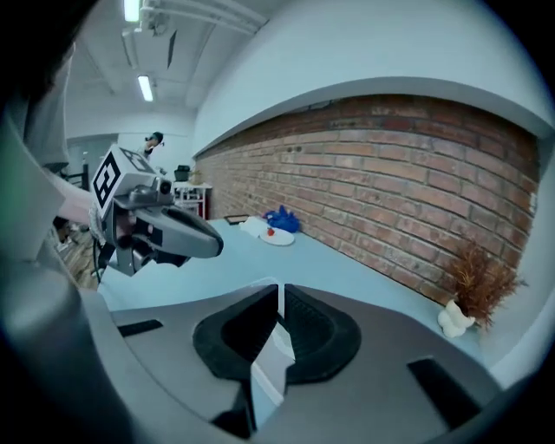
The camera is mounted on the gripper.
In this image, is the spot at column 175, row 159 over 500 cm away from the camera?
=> No
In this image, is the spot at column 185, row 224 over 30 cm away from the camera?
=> No
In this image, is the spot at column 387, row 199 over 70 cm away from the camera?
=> No
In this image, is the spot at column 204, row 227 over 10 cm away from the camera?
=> Yes
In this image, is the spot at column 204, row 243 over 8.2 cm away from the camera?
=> Yes
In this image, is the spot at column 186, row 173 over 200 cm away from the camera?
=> Yes
